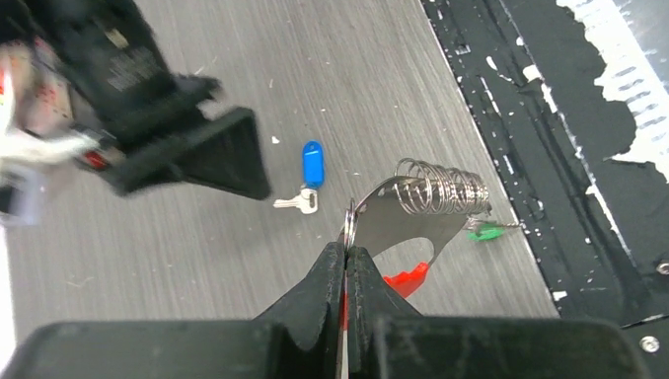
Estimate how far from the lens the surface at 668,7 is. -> 30.2 centimetres.
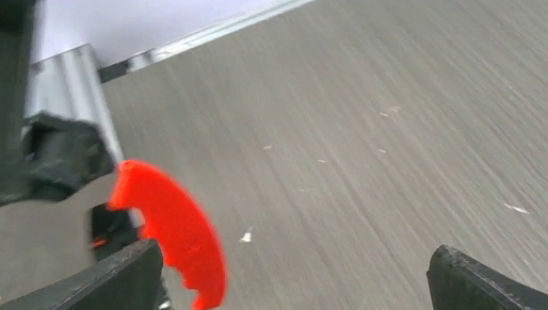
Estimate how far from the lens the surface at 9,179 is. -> 16.1 centimetres.
